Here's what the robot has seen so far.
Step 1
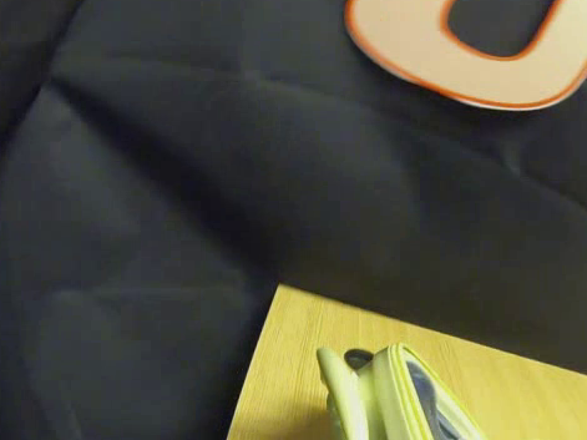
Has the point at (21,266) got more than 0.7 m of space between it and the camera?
no
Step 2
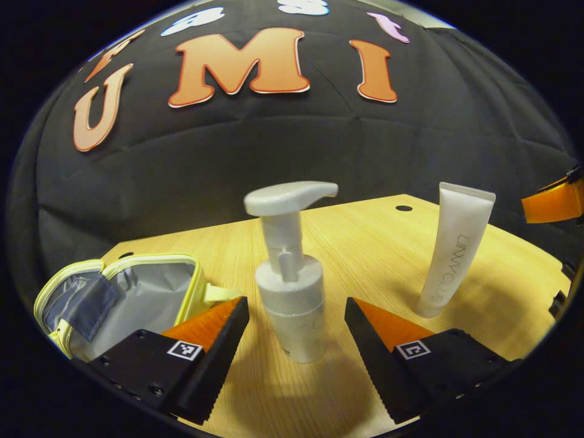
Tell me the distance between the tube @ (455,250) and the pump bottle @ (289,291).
Looks like 0.156 m.
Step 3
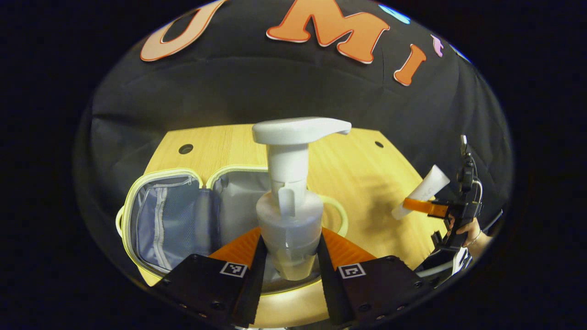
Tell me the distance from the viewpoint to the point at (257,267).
Approximately 0.074 m.
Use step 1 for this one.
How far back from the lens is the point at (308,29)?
It's about 0.433 m away.
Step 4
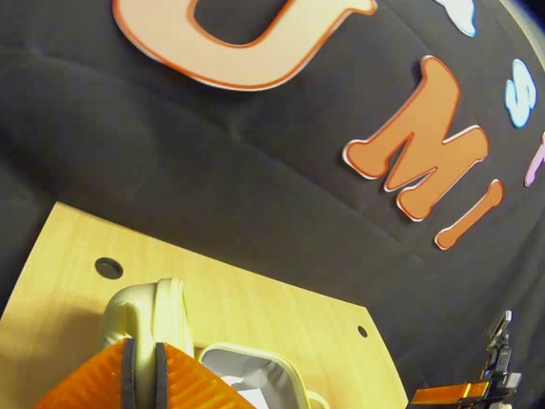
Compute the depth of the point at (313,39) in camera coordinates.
It's roughly 0.409 m from the lens.
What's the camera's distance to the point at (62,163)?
Maybe 0.447 m.
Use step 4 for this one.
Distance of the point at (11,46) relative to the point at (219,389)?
About 0.529 m apart.
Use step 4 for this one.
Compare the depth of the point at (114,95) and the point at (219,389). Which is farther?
The point at (114,95) lies farther out.
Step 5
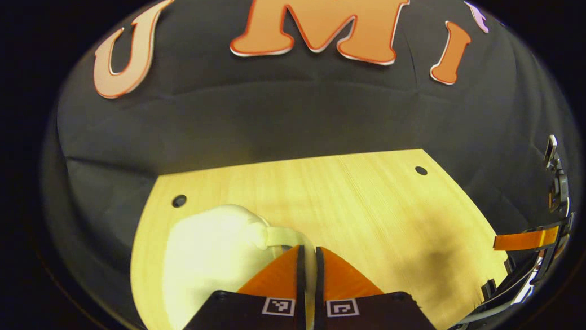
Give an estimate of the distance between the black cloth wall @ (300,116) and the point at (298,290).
It comes to 0.439 m.
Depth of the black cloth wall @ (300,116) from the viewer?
The camera is 0.453 m from the black cloth wall @ (300,116).
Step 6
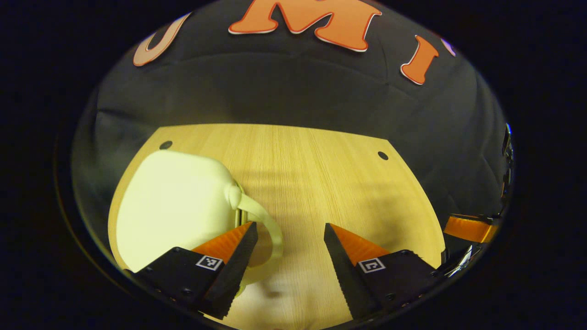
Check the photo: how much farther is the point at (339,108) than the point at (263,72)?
0.130 m behind.
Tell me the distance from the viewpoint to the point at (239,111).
Roughly 0.444 m.
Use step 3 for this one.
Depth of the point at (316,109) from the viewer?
Somewhere near 0.557 m.
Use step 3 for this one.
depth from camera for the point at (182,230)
Its depth is about 0.220 m.
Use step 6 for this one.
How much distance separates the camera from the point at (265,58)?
It's roughly 0.283 m from the lens.
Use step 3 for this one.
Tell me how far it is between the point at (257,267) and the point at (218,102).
Straight line: 0.540 m.
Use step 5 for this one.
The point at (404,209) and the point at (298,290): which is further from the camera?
It's the point at (404,209).
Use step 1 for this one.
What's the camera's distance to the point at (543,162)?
Maybe 0.433 m.
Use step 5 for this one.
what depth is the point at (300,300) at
About 0.062 m from the camera.
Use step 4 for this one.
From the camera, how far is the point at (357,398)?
It's 0.640 m away.
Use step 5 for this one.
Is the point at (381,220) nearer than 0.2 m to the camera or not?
no
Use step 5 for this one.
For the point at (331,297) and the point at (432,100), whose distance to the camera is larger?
That would be the point at (432,100).
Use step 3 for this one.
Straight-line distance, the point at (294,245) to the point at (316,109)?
About 0.583 m.
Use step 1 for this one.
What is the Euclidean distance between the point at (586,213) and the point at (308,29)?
Looks like 0.440 m.
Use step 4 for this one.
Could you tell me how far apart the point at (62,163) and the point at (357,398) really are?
0.937 m or so.
